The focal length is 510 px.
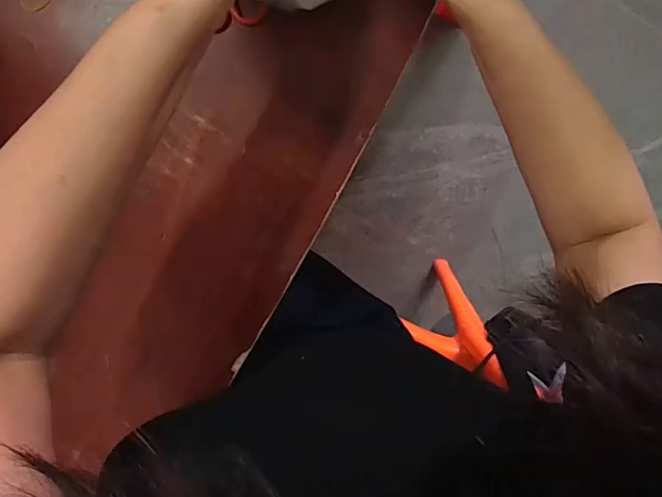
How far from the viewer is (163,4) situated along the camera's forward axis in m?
0.208

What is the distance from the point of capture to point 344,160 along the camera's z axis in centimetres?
39.8

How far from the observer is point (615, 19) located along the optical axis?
36.90 inches

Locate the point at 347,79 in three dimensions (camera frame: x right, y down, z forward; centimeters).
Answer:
(1.4, -13.1, 38.4)

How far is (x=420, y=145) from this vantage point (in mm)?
1036

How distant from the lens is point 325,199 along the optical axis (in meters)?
0.406

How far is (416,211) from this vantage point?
1.077 metres

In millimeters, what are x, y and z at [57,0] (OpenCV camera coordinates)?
(-236, -209, 358)

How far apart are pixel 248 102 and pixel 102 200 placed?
0.617 feet

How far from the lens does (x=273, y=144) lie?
39.3 cm

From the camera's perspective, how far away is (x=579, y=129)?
29.7cm

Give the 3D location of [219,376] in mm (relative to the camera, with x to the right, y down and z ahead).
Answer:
(-96, 116, 440)

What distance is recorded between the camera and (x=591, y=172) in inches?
12.04
